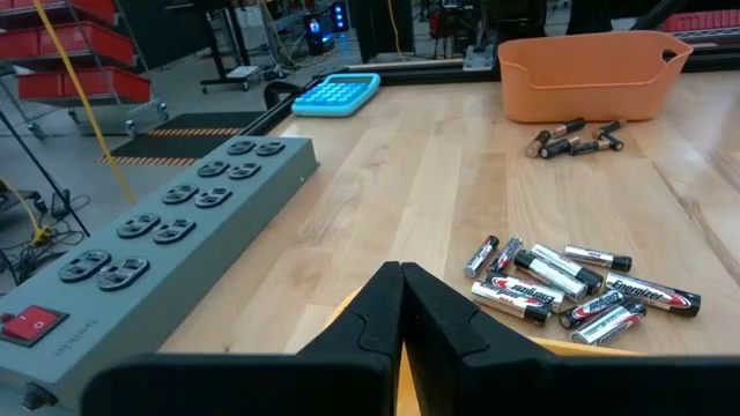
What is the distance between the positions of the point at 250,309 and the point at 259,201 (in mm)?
112

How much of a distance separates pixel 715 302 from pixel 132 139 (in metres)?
3.96

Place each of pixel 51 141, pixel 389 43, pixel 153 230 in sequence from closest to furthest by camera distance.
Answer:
pixel 153 230, pixel 51 141, pixel 389 43

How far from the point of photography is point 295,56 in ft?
17.60

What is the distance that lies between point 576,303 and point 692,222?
0.459 feet

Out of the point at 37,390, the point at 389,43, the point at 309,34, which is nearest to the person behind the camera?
the point at 37,390

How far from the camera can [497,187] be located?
37.1 centimetres

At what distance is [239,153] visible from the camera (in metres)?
0.42

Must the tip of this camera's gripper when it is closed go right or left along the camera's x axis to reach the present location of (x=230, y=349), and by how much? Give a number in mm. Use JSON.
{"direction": "left", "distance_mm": 105}

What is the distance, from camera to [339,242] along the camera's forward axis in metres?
0.33

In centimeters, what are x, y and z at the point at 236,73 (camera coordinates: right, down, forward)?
(-163.4, -165.7, 445.8)

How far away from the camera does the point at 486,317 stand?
0.07m

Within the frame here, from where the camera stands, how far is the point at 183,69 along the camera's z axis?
17.218ft

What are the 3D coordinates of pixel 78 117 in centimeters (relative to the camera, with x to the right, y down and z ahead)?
(-289.5, -93.0, 363.7)

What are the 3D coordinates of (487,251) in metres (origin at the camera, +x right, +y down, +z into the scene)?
(0.086, 0.030, 0.283)

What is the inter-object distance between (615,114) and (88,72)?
4078mm

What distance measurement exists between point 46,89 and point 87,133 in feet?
1.51

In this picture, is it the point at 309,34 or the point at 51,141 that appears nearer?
the point at 51,141

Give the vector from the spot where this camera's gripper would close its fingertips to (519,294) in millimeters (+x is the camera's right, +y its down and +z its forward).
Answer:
(85, 34, 133)

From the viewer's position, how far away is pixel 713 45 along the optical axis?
0.58m

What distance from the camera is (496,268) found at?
27.1cm

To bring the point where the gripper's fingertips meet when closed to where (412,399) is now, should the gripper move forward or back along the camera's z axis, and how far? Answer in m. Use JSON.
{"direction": "forward", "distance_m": 0.094}

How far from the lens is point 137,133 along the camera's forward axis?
11.258 feet

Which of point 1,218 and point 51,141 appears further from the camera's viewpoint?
point 51,141

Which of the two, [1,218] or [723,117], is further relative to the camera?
[1,218]

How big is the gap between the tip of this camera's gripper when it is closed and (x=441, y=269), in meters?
0.18

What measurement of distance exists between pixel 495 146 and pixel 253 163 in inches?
10.93
